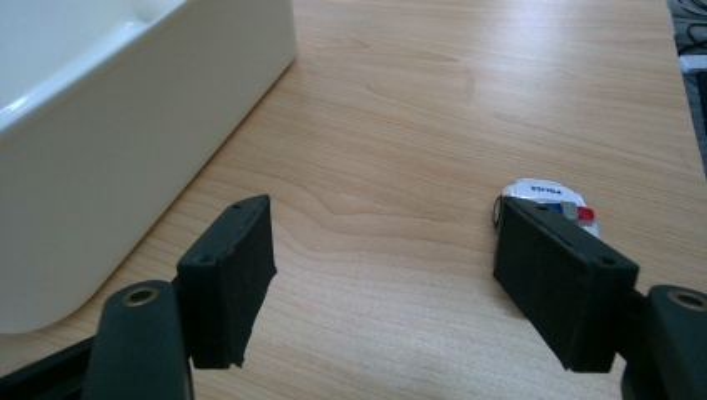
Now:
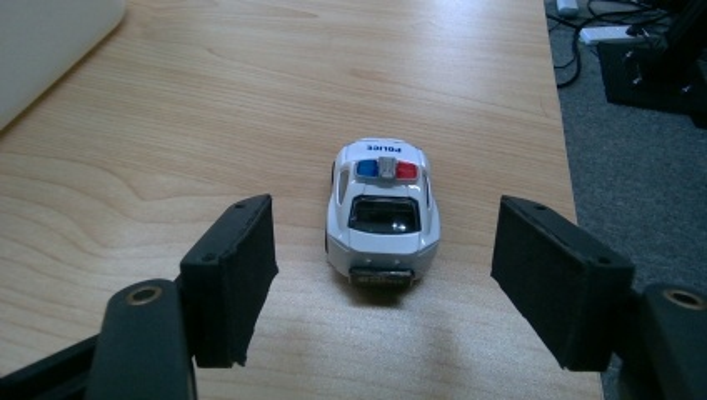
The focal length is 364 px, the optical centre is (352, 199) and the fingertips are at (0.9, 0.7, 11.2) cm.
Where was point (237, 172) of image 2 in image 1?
[407, 197]
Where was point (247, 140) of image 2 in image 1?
[412, 170]
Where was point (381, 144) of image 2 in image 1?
[542, 185]
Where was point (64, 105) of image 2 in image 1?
[258, 129]
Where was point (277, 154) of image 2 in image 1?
[439, 184]
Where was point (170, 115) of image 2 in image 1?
[344, 143]
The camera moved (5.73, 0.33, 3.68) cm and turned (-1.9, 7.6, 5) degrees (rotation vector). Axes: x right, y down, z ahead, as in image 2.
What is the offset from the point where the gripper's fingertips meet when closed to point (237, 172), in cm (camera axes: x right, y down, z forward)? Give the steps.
Match in image 1: (407, 197)
Lens distortion: small
With the camera's turn undone = (407, 197) rotated by (1.9, -7.6, -5) degrees = (357, 182)
Parallax in x = 357 − 237 = 120 px
Pixels from centre = 357 − 352 = 5 px
Depth = (focal length × move right − pixels from centre × move ahead) ÷ parallax = (364 × 5.73 − 5 × 3.68) ÷ 120 = (2085.72 − 18.4) ÷ 120 = 2067.32 ÷ 120 = 17.2 cm
Right of the camera = (x − centre x) × depth ÷ focal length = (237 − 352) × 17.2 ÷ 364 = -5.4 cm
Down from the camera = (y − centre y) × depth ÷ focal length = (172 − 199) × 17.2 ÷ 364 = -1.3 cm
Offset = (right, down, depth) − fingertips = (-5.4, -1.3, 17.2) − (0.9, 0.7, 11.2) = (-6.3, -2.0, 6.0) cm
Is that point where the fingertips would close? no
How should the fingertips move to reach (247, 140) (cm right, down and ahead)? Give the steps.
Match in image 1: (412, 170)
Lens distortion: small
With the camera's turn undone = (412, 170) rotated by (1.9, -7.6, -5) degrees = (360, 155)
Parallax in x = 360 − 247 = 113 px
Pixels from centre = 360 − 352 = 8 px
Depth = (focal length × move right − pixels from centre × move ahead) ÷ parallax = (364 × 5.73 − 8 × 3.68) ÷ 113 = (2085.72 − 29.44) ÷ 113 = 2056.28 ÷ 113 = 18.2 cm
Right of the camera = (x − centre x) × depth ÷ focal length = (247 − 352) × 18.2 ÷ 364 = -5.2 cm
Down from the camera = (y − centre y) × depth ÷ focal length = (140 − 199) × 18.2 ÷ 364 = -2.9 cm
Offset = (right, down, depth) − fingertips = (-5.2, -2.9, 18.2) − (0.9, 0.7, 11.2) = (-6.1, -3.6, 7.0) cm
Is that point where the fingertips would close? no
